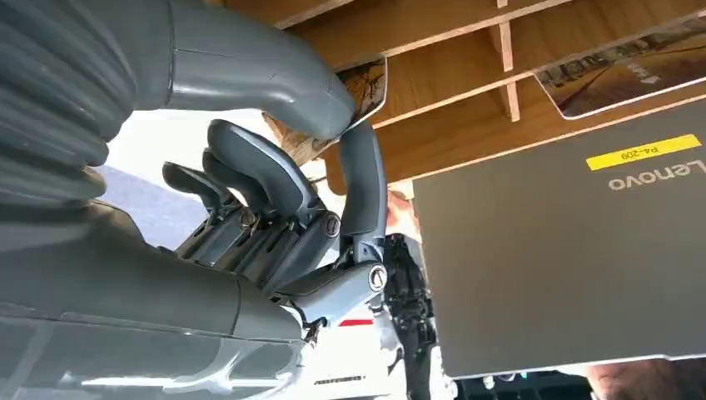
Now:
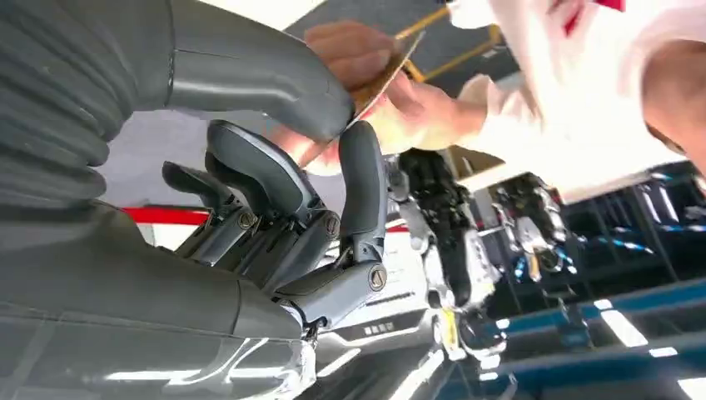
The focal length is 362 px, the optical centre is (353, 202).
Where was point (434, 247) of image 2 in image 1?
[400, 361]
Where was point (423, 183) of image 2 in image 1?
[398, 291]
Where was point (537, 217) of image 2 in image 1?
hidden
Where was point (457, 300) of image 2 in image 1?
out of view
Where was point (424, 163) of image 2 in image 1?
[401, 272]
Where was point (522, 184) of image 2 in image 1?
hidden
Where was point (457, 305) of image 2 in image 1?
out of view
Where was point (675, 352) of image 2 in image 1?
out of view
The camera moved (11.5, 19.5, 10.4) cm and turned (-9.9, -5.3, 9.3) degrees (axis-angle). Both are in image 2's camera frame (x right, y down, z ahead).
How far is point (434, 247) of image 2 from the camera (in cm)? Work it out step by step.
In image 1: (400, 361)
Lens distortion: small
Corrected for the turn = (400, 361) rotated by (9.9, 5.3, -9.3) degrees = (450, 282)
Disparity in y = 282 - 247 = 35 px
Pixels from centre = 282 - 202 = 80 px
Depth = (focal length * move down - pixels from centre * move ahead) / disparity = (362 * 19.5 - 80 * 10.4) / 35 = (7059 - 832) / 35 = 6227 / 35 = 177.9 cm
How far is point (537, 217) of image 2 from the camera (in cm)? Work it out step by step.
In image 1: hidden, so can't triangulate
Depth ~ 369.7 cm
